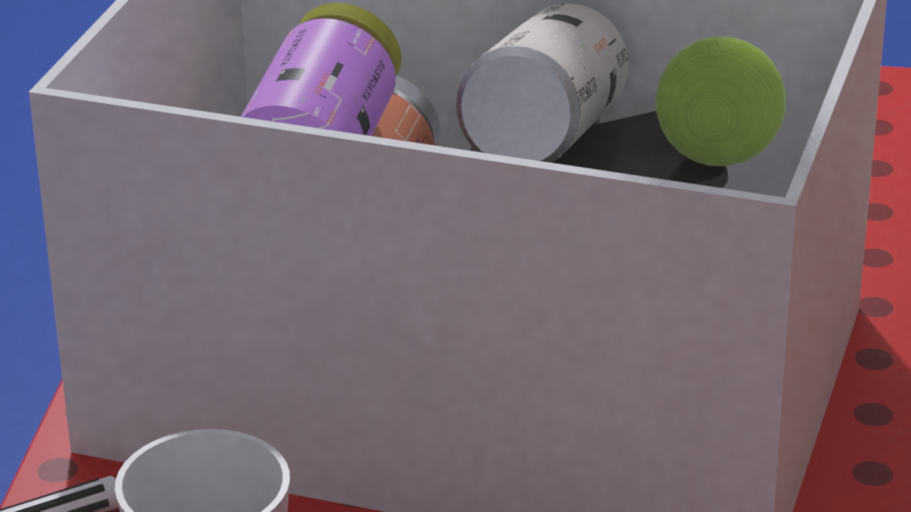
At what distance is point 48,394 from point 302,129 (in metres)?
1.780

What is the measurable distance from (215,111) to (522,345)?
0.322m

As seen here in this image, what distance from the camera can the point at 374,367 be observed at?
125.4 centimetres

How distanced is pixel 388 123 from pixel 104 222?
17.5 centimetres

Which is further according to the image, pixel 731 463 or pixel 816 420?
pixel 816 420

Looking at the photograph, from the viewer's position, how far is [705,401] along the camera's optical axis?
1202mm

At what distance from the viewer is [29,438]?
284.3 centimetres

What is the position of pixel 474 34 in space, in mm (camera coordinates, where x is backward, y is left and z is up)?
(-1434, -11, 127)

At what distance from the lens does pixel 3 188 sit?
3.314m

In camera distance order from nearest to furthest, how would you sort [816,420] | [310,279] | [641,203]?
[641,203] → [310,279] → [816,420]

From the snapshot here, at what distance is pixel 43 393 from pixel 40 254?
30.6 cm

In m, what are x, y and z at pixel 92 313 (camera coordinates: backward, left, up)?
(-1.292, 0.187, -0.029)

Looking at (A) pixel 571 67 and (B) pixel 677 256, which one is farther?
(A) pixel 571 67

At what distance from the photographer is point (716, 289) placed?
1167mm

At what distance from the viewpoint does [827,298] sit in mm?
1300

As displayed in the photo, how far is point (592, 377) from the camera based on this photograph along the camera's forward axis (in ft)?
3.987

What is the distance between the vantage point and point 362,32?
4.256 ft

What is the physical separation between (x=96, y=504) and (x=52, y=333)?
1760 millimetres

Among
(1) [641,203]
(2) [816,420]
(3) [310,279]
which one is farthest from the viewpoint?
(2) [816,420]

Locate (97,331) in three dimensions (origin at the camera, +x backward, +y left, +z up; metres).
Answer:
(-1.297, 0.185, -0.039)

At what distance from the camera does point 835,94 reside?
1218mm

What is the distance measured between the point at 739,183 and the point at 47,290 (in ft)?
5.910
